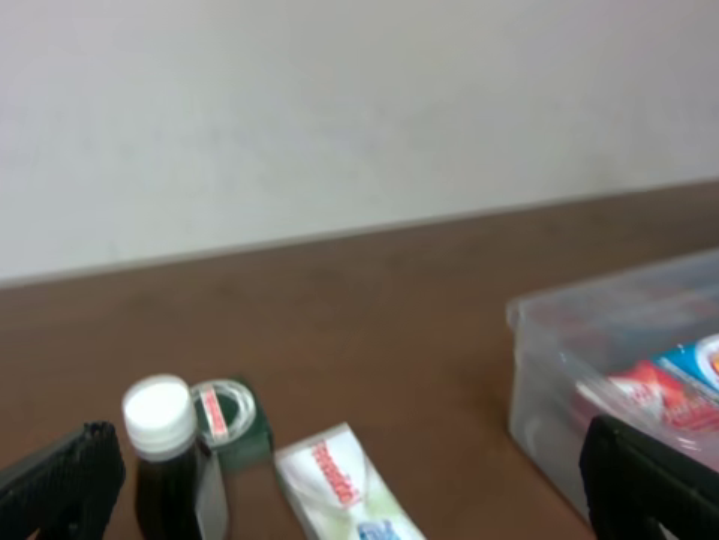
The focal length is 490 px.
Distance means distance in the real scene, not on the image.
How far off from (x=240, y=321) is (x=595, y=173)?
59.3cm

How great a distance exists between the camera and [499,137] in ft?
2.220

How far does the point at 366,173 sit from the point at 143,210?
0.914 ft

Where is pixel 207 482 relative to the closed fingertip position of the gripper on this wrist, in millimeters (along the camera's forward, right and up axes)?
(139, -69, -70)

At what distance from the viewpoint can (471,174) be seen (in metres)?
0.687

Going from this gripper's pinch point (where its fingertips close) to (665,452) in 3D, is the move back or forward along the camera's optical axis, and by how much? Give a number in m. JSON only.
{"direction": "back", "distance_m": 0.018}

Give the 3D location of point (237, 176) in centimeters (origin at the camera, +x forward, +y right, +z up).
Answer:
(58.1, -14.7, 11.3)

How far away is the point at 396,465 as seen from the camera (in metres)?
0.317

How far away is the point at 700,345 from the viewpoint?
15.03 inches

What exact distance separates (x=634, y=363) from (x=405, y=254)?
11.08 inches

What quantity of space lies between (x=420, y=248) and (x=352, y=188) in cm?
11.8

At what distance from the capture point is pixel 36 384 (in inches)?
15.12

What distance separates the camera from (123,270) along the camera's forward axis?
564 millimetres

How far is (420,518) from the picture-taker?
0.283 m

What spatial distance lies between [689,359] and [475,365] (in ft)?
0.506

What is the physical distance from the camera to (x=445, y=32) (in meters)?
0.591

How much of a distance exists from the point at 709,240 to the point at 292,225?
53.0 centimetres

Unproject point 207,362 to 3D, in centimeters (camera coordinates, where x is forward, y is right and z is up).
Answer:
(41.1, -13.0, -7.9)

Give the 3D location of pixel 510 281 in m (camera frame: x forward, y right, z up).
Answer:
(0.539, 0.164, -0.012)

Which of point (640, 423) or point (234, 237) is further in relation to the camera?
point (234, 237)

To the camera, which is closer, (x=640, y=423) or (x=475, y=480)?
(x=640, y=423)

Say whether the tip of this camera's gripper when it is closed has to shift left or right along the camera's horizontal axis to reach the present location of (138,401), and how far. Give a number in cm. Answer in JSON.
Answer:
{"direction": "left", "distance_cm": 9.1}

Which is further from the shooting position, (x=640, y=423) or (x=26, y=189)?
(x=26, y=189)

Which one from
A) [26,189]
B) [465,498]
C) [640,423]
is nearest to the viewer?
[640,423]

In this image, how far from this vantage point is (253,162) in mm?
581

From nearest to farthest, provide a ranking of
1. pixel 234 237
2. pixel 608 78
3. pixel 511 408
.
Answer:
pixel 511 408, pixel 234 237, pixel 608 78

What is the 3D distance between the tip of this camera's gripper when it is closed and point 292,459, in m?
0.209
